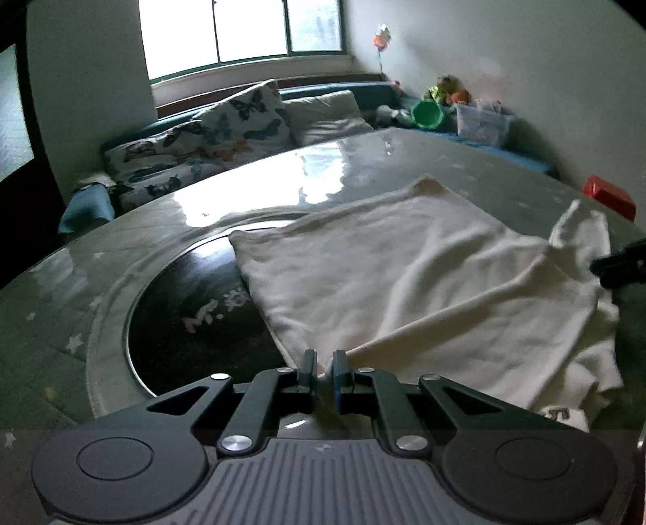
point (416,71) depth estimate: 1.96 m.
depth reading for point (219,135): 1.50 m.
point (232,91) distance from lens: 1.81 m.
point (277,217) camera range: 0.35 m.
point (326,92)/point (354,273) farther from lens: Point (326,92).
spatial distance point (326,92) to point (482,390): 2.26 m.
line length point (416,71) to point (277,217): 2.47 m.
